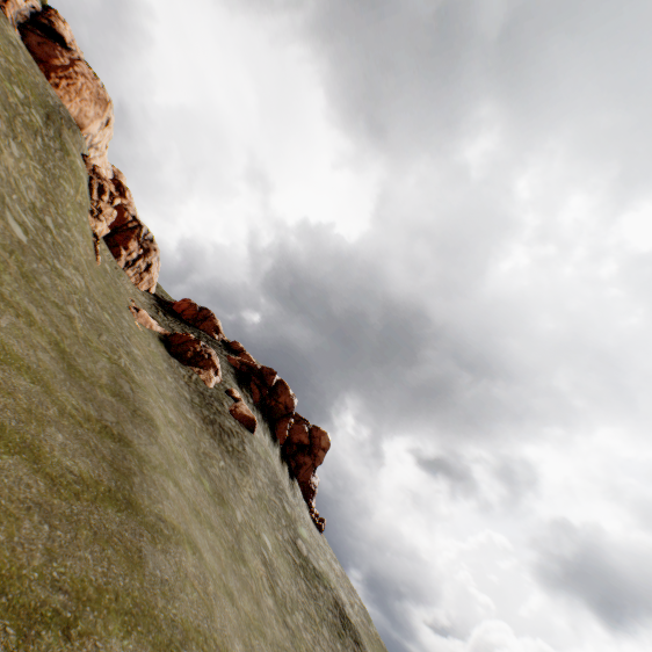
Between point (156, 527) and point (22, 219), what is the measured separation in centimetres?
1560

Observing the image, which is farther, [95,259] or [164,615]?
[95,259]

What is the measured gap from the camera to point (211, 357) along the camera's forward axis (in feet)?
112

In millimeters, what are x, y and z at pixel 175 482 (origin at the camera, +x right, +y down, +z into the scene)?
(-5804, 5969, 13855)

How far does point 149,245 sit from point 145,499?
36.9 m

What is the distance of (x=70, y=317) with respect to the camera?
15688 millimetres

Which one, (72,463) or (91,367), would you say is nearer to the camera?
(72,463)

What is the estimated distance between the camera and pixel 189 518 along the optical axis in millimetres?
12757

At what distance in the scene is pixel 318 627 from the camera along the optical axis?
68.6ft

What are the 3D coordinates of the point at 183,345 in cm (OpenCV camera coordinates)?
(-1307, 176, 3307)

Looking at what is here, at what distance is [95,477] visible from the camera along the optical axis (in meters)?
9.33

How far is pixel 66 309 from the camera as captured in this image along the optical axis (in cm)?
1586

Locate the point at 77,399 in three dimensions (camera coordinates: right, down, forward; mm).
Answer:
(-8085, 2385, 11563)

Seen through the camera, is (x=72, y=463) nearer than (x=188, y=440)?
Yes

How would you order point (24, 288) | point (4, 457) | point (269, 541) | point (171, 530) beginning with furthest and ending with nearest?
point (269, 541) → point (24, 288) → point (171, 530) → point (4, 457)

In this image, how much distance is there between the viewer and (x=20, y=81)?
23363 mm

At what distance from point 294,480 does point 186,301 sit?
26.8m

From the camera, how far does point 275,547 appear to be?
73.9 feet

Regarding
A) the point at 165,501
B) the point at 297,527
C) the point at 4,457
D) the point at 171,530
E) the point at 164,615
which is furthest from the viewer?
the point at 297,527

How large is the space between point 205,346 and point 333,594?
22.8 m

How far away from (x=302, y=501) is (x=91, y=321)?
113 ft

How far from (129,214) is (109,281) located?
14.6 metres

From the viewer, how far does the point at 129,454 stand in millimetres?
11783
